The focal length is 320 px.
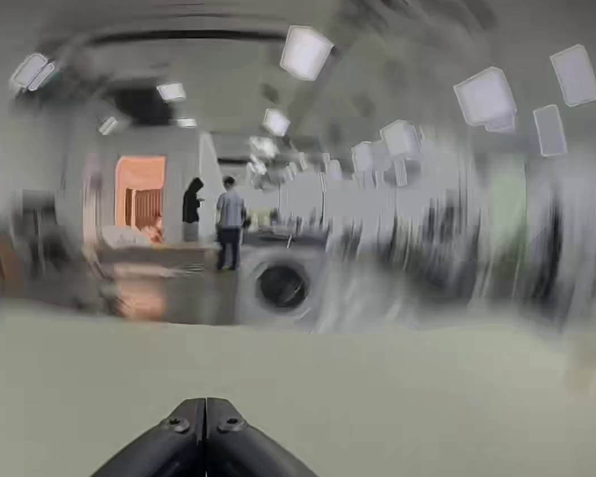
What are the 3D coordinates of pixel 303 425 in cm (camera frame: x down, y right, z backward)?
(29.5, 2.5, -45.8)

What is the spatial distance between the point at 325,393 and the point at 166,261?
5.351 ft

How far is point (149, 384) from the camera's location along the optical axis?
523 mm

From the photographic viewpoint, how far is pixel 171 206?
6.562 metres

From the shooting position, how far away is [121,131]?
20.666 ft

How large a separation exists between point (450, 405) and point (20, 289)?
4.559 meters

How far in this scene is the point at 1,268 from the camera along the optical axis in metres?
3.609

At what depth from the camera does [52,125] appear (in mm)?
5113

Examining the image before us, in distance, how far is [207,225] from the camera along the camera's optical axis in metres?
5.945

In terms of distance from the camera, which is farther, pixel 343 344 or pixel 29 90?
pixel 29 90

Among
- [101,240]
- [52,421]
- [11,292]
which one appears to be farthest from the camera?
[11,292]

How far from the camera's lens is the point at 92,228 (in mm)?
5916

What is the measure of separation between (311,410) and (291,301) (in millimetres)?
1713

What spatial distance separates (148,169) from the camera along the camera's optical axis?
6614mm

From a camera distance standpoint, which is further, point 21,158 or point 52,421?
point 21,158

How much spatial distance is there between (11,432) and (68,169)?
6.937m

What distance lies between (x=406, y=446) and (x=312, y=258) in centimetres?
176.5

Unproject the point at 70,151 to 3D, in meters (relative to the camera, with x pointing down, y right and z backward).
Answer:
(-1.994, -4.652, -5.393)

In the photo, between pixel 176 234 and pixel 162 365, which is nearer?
pixel 162 365

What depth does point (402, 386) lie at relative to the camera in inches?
24.04

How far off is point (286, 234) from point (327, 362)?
1457 millimetres

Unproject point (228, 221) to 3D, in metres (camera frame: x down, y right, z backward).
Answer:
(-0.293, -1.129, -5.152)

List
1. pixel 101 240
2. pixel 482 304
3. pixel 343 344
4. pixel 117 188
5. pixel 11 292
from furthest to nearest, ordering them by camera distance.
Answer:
pixel 117 188 > pixel 482 304 > pixel 11 292 > pixel 101 240 > pixel 343 344
